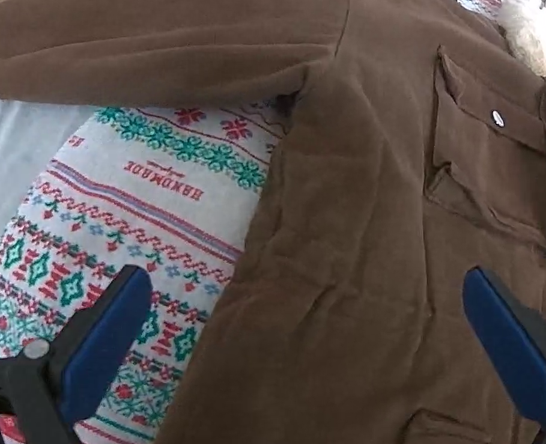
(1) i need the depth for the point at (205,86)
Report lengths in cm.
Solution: 17.5
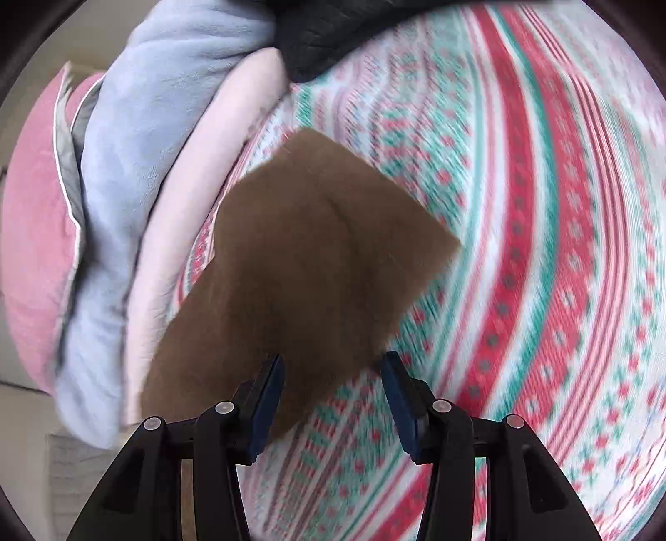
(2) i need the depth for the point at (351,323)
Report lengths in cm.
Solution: 12.6
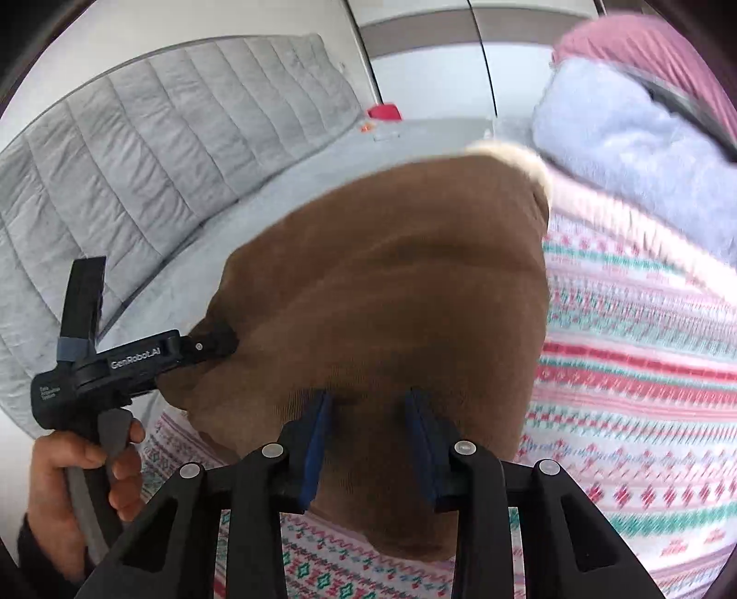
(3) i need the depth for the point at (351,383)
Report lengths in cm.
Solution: 11.8
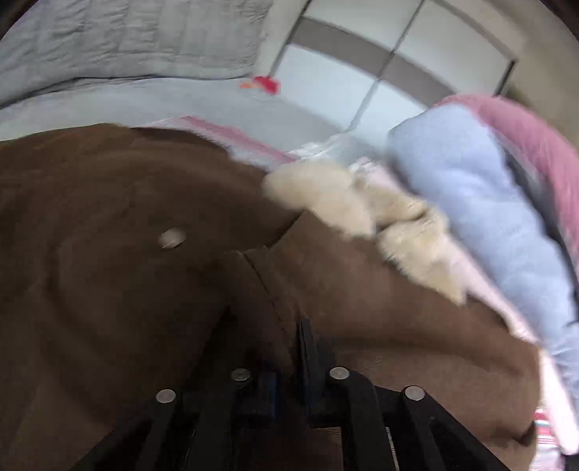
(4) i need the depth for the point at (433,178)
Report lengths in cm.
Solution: 27.7
